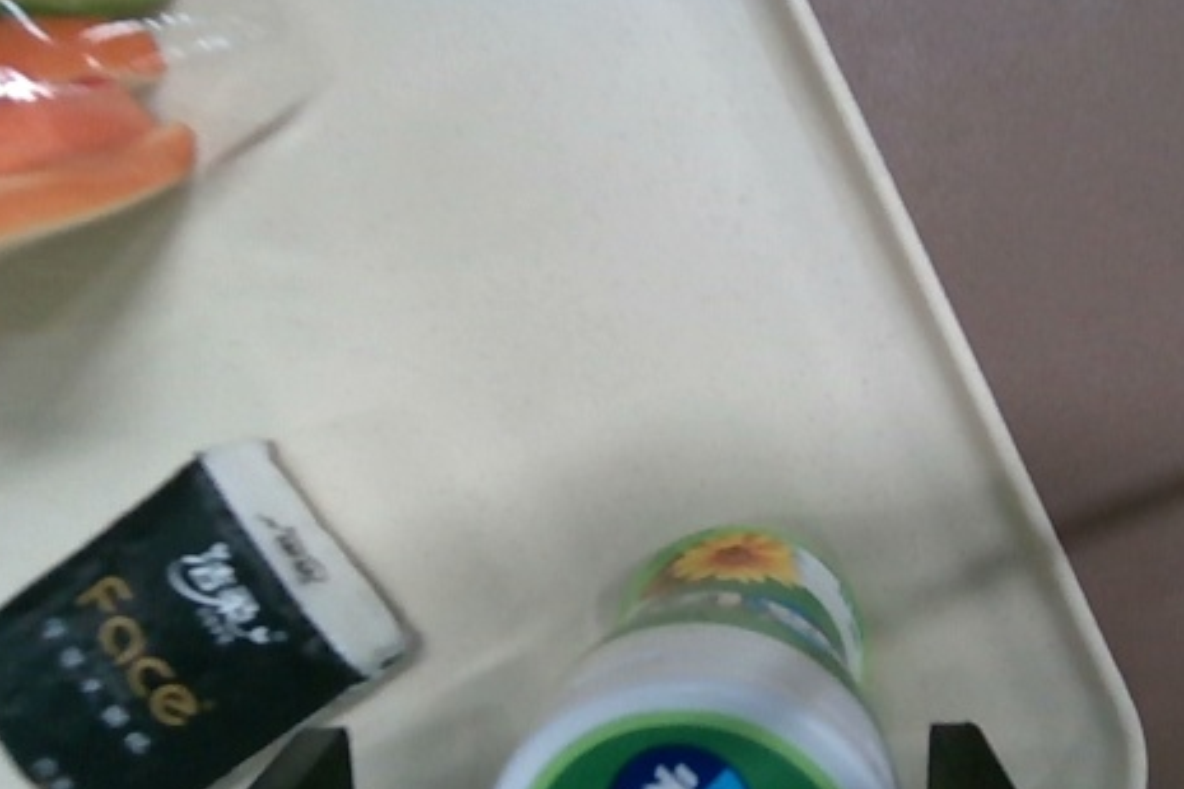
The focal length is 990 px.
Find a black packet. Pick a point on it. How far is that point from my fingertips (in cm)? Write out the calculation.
Where the fingertips would meet: pixel (649, 735), depth ~ 15.5 cm
Black packet: pixel (171, 650), depth ~ 18.4 cm
Ahead = object depth - fingertip depth = 18.4 - 15.5 = 2.9 cm
Right of the fingertips ~ -9.2 cm
Down from the fingertips ~ -0.6 cm
Straight-line distance = sqrt(ahead**2 + right**2 + down**2) = sqrt(2.9**2 + (-9.2)**2 + (-0.6)**2) = 9.7 cm
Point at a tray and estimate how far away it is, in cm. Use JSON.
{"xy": [566, 293], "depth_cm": 19.7}
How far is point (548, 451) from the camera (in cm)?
20.2
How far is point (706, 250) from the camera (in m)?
0.19
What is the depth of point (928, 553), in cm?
19.5
